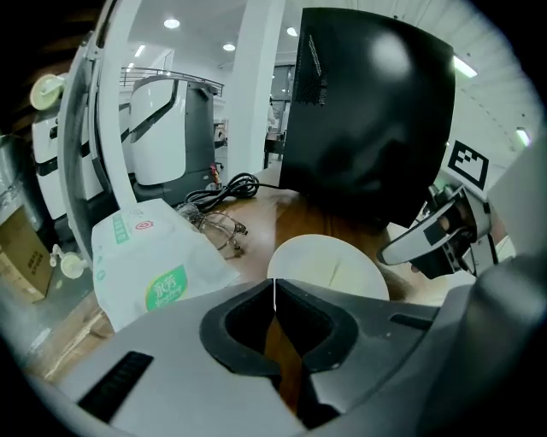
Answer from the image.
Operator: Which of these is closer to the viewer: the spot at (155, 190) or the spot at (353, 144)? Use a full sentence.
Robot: Of the spot at (155, 190) and the spot at (353, 144), nearest the camera position is the spot at (353, 144).
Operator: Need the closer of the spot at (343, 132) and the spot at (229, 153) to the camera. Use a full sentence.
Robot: Of the spot at (343, 132) and the spot at (229, 153), nearest the camera position is the spot at (343, 132).
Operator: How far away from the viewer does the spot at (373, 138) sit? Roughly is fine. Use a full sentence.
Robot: From the viewpoint of this photo, the spot at (373, 138) is 0.23 metres away.
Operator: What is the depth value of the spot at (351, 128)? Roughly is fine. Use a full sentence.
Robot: From the lens, the spot at (351, 128) is about 0.24 metres away.
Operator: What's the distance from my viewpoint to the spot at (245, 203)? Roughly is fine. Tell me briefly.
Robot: The spot at (245, 203) is at a depth of 0.31 metres.
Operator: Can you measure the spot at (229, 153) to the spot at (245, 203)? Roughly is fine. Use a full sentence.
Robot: As the crow flies, the spot at (229, 153) to the spot at (245, 203) is 1.09 metres.
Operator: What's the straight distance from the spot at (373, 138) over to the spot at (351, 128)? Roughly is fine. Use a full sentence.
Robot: The distance from the spot at (373, 138) to the spot at (351, 128) is 0.06 metres.
